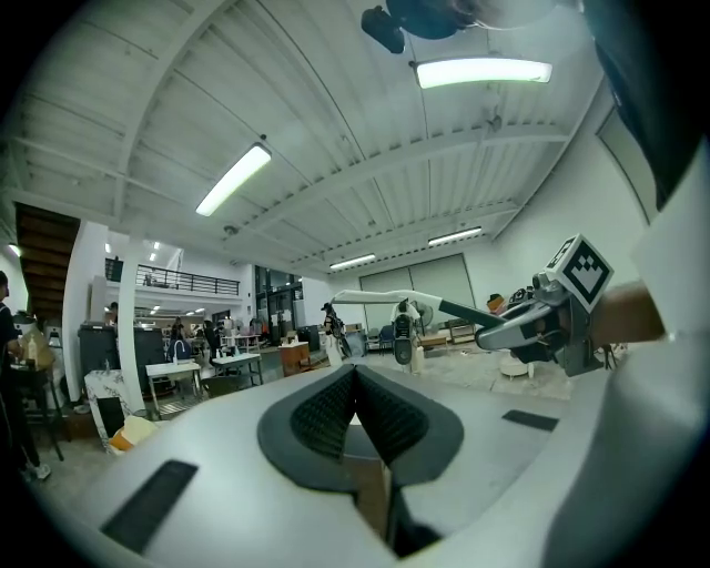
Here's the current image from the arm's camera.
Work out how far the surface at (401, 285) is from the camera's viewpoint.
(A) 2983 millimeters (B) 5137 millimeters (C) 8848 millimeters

B

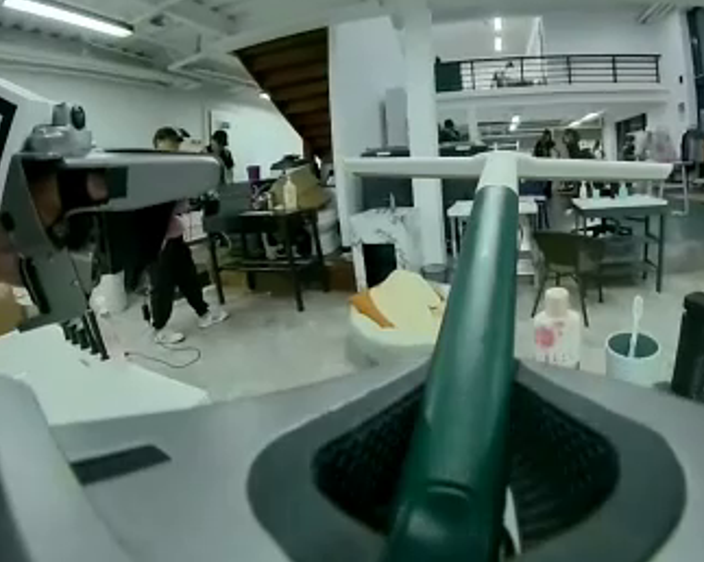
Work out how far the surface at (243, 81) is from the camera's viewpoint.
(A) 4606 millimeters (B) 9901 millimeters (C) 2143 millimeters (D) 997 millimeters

A

